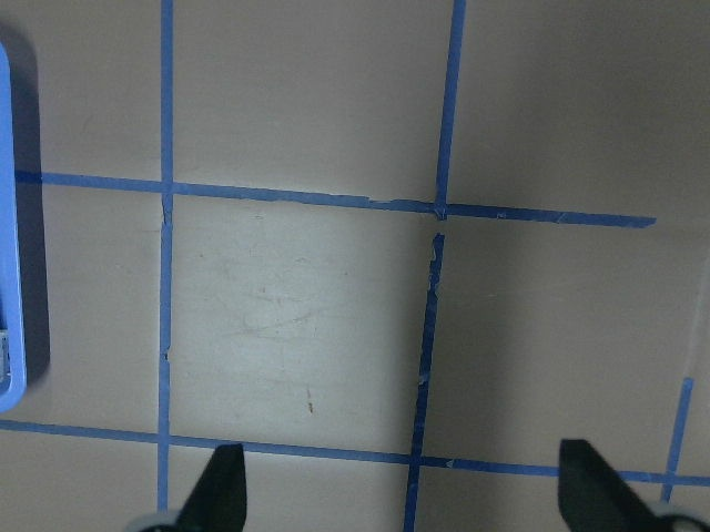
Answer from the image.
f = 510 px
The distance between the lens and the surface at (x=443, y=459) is 48.9cm.
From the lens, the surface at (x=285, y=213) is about 45.2cm away.
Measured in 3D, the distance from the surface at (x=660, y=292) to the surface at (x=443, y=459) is 24.9cm.
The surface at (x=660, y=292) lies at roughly 45.7cm from the camera.
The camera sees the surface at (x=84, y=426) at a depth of 49.2cm.
